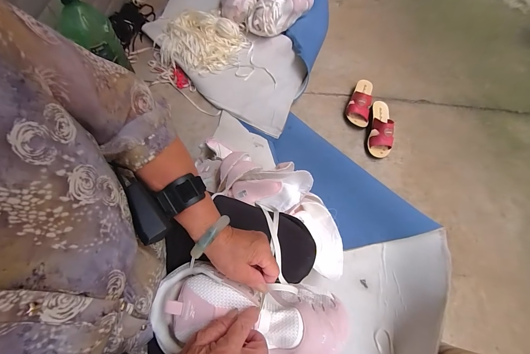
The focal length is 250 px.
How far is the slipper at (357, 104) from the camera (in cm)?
99.3
